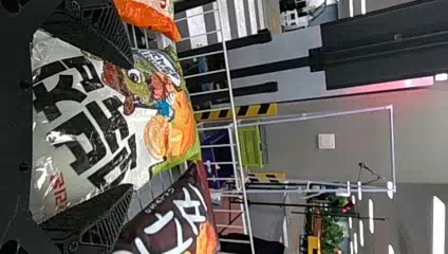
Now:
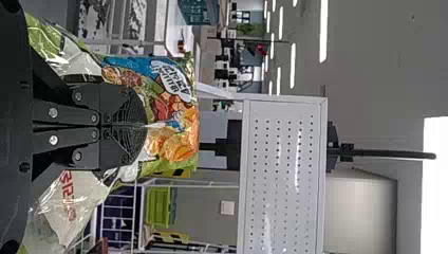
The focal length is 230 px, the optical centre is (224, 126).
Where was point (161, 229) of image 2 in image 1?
[255, 170]
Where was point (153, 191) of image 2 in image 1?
[241, 131]
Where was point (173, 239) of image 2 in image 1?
[269, 179]
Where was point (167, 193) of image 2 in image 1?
[256, 131]
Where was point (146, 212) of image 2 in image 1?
[237, 153]
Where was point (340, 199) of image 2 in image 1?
out of view
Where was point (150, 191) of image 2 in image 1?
[238, 131]
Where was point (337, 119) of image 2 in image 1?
out of view
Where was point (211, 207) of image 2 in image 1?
[307, 143]
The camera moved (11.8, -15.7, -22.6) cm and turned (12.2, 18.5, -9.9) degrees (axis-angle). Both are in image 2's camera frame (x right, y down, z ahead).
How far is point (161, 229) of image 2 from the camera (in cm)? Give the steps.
In image 1: (255, 170)
Lens distortion: small
Without the rotation = (255, 170) rotated by (-12.2, -18.5, 9.9) degrees = (166, 223)
Disparity in y = 223 − 229 = -6 px, too small to triangulate
Depth by eye ≈ 222.5 cm
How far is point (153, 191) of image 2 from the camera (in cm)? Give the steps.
In image 1: (241, 131)
Lens distortion: small
Without the rotation = (241, 131) rotated by (-12.2, -18.5, 9.9) degrees = (159, 178)
Disparity in y = 178 − 191 = -13 px
Pixels from centre = 178 − 126 = 52 px
Depth = (focal length × move down − pixels from centre × move ahead) ÷ disparity = (230 × (-15.7) − 52 × (-22.6)) ÷ (-13) = (-3611 − (-1175.2)) ÷ (-13) = -2435.8 ÷ (-13) = 187.4 cm
